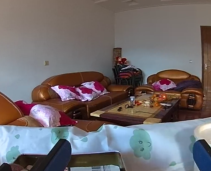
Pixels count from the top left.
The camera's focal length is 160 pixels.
the point at (154, 146) distance to camera ... 0.28 m.
distance between the point at (154, 146) and the point at (93, 58) ... 3.90 m.
nearer the camera, the point at (106, 43) or the point at (181, 109) ... The point at (181, 109).
the point at (159, 165) / the point at (29, 72) distance ... 2.77 m.
estimated 3D distance, the point at (37, 61) to the point at (106, 43) ... 2.36 m.
